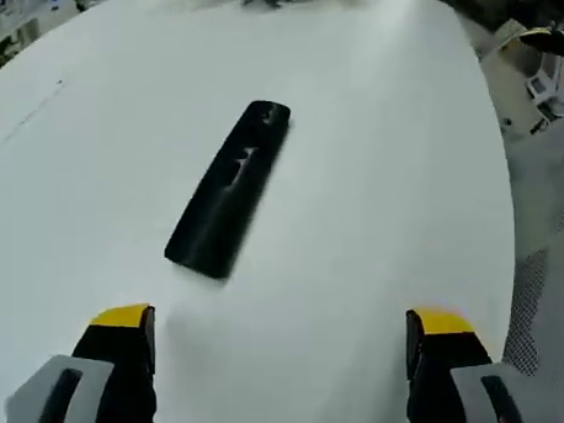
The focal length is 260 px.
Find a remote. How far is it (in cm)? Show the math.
Position in the image: (228, 188)
Edge pixels: (204, 174), (260, 197)
Size in pixels = √((260 - 204)² + (197 - 174)²) = 61 px
True size ≈ 4.4 cm
Depth = focal length · true size / size in pixels = 260 · 4.4 / 61 = 18.8 cm
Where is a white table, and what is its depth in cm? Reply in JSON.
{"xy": [394, 148], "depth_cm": 23.3}
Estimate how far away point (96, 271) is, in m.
0.142
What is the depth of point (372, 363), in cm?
12.6
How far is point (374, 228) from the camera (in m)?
0.183
